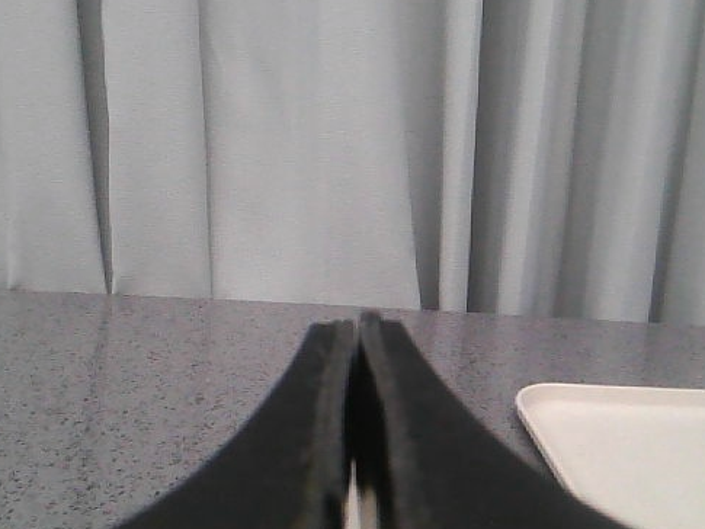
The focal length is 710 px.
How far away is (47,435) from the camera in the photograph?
39.0cm

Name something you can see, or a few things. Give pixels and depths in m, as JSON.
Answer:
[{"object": "plate", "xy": [681, 470], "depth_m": 0.393}]

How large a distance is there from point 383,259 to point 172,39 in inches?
10.38

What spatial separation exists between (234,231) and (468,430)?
1.900 ft

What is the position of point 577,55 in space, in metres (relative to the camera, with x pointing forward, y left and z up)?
(0.649, -0.209, 0.193)

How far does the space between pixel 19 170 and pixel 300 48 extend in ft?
0.85

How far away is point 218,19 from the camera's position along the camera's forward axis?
2.012ft

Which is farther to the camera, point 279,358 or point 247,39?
point 247,39

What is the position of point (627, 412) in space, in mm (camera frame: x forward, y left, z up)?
(461, -173, -92)

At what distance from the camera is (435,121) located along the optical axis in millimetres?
640

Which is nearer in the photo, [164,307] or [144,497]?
[144,497]

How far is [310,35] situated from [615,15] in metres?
0.28

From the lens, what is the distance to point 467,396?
1.563 feet

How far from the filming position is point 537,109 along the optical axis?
2.082 ft

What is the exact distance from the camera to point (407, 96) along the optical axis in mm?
634

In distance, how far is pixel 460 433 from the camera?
8.3 cm

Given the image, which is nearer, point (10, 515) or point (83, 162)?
point (10, 515)

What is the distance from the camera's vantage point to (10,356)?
0.49 m
